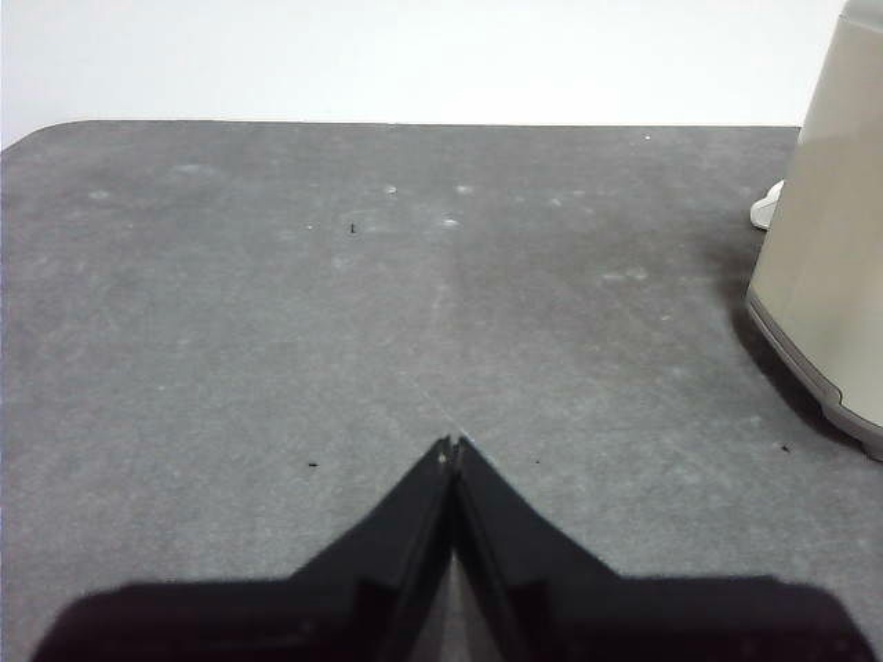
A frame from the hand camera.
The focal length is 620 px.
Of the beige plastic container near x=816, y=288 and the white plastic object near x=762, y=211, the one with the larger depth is the white plastic object.
